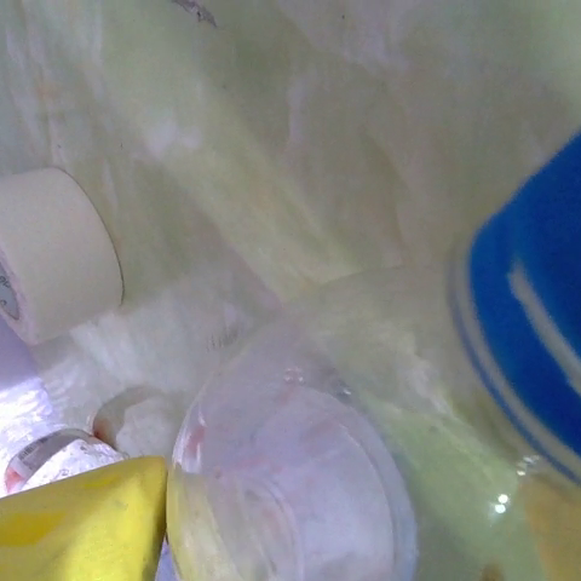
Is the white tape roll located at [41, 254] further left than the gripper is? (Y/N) Y
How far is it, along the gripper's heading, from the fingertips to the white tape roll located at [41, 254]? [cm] 8.6cm or so.
